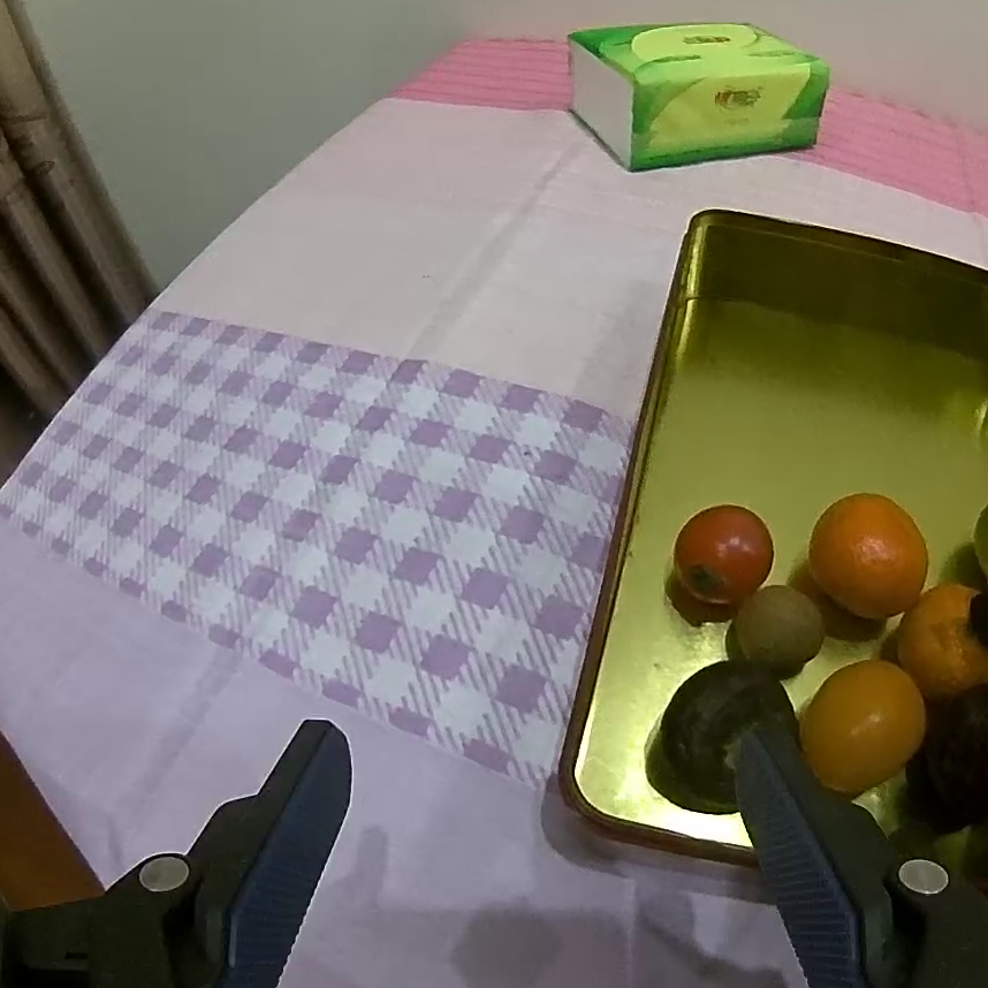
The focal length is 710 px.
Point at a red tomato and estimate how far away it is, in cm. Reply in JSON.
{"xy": [724, 547], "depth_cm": 20.1}
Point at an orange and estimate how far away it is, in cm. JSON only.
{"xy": [866, 719], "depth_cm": 17.1}
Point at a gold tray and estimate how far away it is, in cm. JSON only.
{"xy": [821, 365], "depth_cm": 27.0}
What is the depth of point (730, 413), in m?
0.259
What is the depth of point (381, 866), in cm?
18.4
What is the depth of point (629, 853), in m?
0.183
